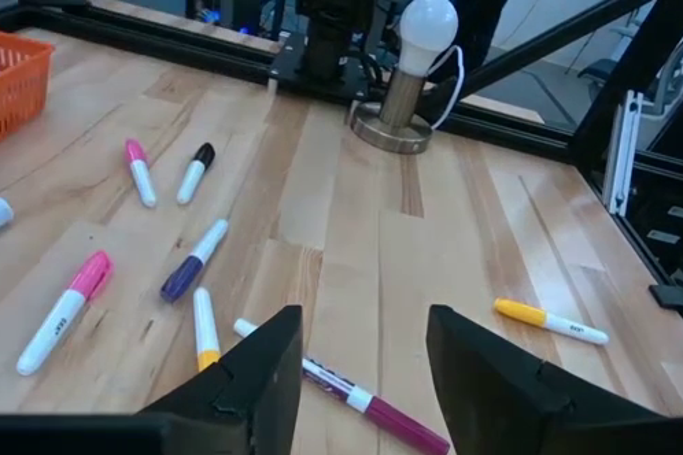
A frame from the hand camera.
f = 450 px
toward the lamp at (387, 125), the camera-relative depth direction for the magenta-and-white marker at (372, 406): farther
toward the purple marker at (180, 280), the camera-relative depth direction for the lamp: closer
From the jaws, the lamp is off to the right as seen in the photo.
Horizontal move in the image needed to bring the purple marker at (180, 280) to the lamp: right.
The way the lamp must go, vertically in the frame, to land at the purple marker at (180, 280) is down.
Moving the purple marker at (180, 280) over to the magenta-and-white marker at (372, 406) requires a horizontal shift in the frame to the right.
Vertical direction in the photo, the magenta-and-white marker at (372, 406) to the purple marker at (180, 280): up.
